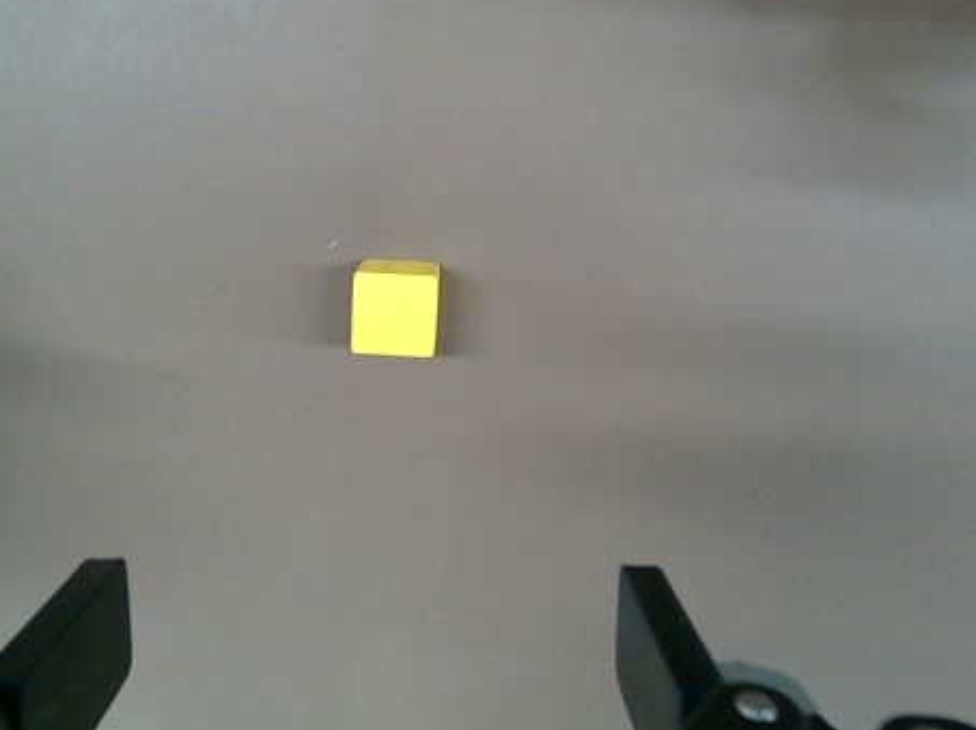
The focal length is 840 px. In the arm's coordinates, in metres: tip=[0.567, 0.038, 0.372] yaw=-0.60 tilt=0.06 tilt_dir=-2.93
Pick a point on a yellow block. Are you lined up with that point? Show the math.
Yellow block: at (395, 306)
Spot straight below the gripper: (436, 296)
Error right in the picture: about -0.023 m
Error up in the picture: about -0.006 m
Picture right, in the arm's axes = (cos(yaw), sin(yaw)) = (cos(-0.60), sin(-0.60)) = (0.825, -0.565)
Picture up, in the arm's axes = (-sin(yaw), cos(yaw)) = (0.565, 0.825)
Move = error right * picture right + error up * picture up = -0.023 * (0.825, -0.565) + (-0.006) * (0.565, 0.825) = (-0.022, 0.008) m
Goal = tip + move = (0.567, 0.038) + (-0.022, 0.008) = (0.545, 0.046) m
Distance to move = sqrt((-0.022)^2 + 0.008^2) = 0.023 m
Lined up (within 0.02 m)? 0.023 >= 0.02, so no
